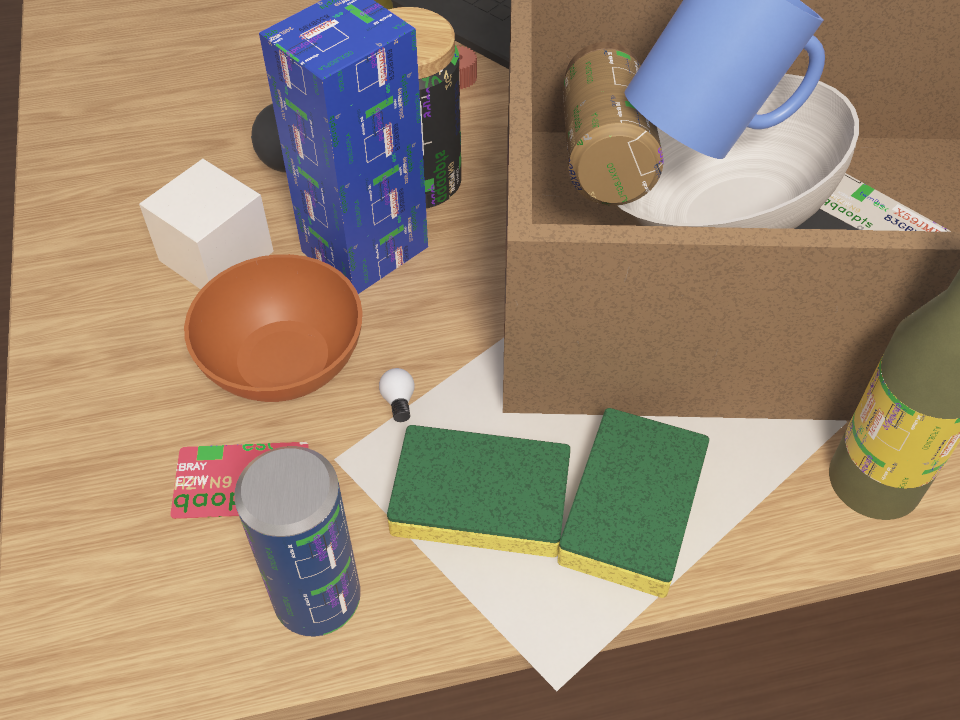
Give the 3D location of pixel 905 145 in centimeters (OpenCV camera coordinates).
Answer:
(35.6, -17.9, 89.0)

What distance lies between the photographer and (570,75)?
0.764 meters

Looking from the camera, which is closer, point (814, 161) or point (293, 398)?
point (293, 398)

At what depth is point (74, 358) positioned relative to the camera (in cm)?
75.9

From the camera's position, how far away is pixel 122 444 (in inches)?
28.16

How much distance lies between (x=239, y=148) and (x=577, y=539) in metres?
0.462

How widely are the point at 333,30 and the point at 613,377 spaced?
11.12 inches

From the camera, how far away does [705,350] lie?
0.669 metres

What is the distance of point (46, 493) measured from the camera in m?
0.692

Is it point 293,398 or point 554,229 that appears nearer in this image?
point 554,229

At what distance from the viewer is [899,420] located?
0.605m

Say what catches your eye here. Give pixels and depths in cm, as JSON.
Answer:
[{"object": "sponge", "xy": [480, 490], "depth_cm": 66.3}, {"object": "can", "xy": [300, 538], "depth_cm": 53.4}]

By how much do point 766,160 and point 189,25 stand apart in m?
0.551

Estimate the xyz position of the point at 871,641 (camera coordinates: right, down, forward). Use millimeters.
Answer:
(494, 355, 1343)

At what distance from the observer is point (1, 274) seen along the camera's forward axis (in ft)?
5.640

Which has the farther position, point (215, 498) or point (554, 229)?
point (215, 498)

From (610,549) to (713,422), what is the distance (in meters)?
0.140

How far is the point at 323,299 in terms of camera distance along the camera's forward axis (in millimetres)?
766
